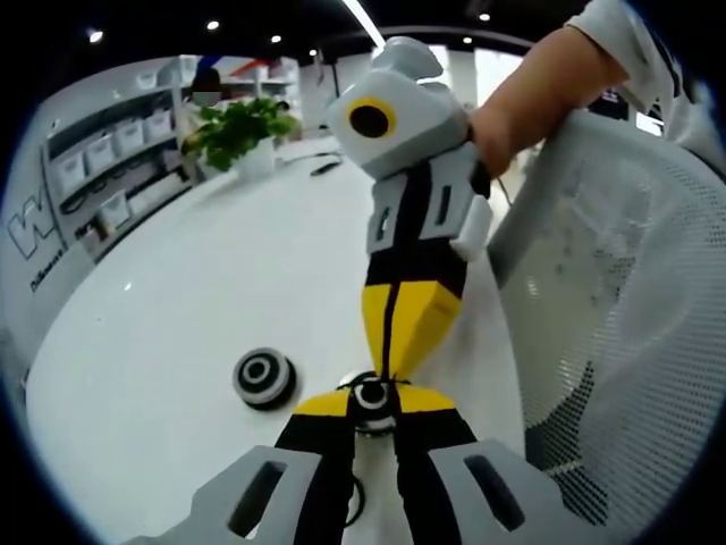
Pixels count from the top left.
Input: Where along the depth axis is the metal wheel near (371, 393), counting from the camera? (Unit: centimeters) Reply in plain English.
Output: Roughly 12.6 cm.
Input: Could you estimate how far pixel (401, 321) is from the camera? (Unit: centimeters) Reply in plain English.
Output: Around 11.7 cm.
Input: depth from camera for pixel (453, 166)
(Unit: centimeters) Reply in plain English.
Output: Close to 11.6 cm.
Input: Which is the far one, pixel (452, 250) or pixel (558, 199)? Reply in plain English.
Output: Pixel (558, 199) is deeper.
Input: Depth ordering question: pixel (370, 435) in front of pixel (507, 251) relative to the camera? Yes or no?
Output: yes
Input: Please tell me the depth of pixel (528, 215) as seen from the camera. (Unit: centimeters) Reply in plain English.
Output: That's 20.7 cm.
Input: How far off is the metal wheel near (371, 393) from pixel (507, 251)? (Unit: centimeters) Reply in plain English.
Output: My estimate is 21.1 cm.
Input: I'm wondering how far pixel (453, 166) is from pixel (452, 250). (Unit: centimeters) Reply in plain English.
Output: Just about 4.8 cm.
